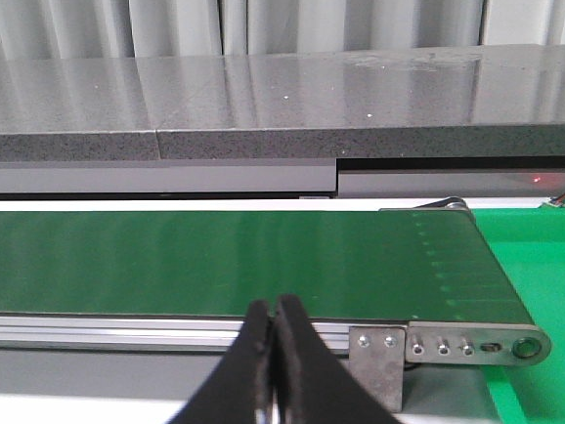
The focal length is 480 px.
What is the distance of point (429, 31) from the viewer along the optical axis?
1.143 metres

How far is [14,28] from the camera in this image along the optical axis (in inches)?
47.18

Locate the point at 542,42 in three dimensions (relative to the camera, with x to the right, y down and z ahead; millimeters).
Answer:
(571, -374, 1080)

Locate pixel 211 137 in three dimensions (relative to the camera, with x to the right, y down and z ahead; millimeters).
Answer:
(-87, -92, 586)

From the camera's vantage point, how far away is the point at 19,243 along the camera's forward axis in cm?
39.8

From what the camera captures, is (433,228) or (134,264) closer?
(134,264)

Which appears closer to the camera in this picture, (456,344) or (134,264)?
(456,344)

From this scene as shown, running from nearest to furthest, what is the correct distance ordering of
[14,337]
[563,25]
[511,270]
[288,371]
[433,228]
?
1. [288,371]
2. [14,337]
3. [433,228]
4. [511,270]
5. [563,25]

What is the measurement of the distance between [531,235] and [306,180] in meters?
0.259

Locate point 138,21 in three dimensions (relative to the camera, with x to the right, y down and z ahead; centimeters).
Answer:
(-34.8, -45.9, 115.3)

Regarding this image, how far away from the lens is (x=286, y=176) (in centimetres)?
61.6

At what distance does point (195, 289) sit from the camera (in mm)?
332

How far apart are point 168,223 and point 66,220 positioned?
0.315 feet

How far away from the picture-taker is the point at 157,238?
1.302 ft

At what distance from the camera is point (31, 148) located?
608 millimetres

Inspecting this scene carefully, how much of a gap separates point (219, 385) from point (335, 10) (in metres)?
1.144

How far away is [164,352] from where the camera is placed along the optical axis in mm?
359

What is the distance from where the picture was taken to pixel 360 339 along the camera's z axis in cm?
29.9

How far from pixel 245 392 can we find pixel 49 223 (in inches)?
16.09

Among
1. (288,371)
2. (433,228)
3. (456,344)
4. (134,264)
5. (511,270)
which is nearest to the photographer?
(288,371)

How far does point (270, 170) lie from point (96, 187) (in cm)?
23.5

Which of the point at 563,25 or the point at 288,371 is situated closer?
the point at 288,371

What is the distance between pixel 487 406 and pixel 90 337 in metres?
0.264
